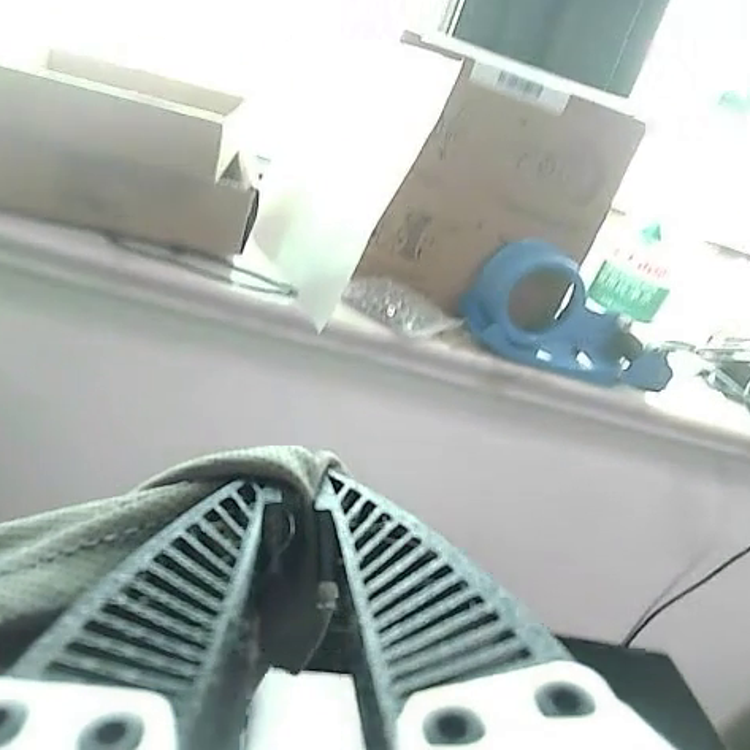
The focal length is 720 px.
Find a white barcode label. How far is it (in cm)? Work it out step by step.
Pixel: (508, 83)
Opposite edges: (472, 69), (565, 106)
Size in pixels = sqrt((565 - 472)^2 + (106 - 69)^2) = 100 px
Real size ≈ 8.7 cm
Depth = focal length * real size / size in pixels = 720 * 8.7 / 100 = 62.6 cm
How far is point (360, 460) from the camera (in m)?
0.600
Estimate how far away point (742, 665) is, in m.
0.719
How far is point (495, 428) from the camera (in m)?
0.599
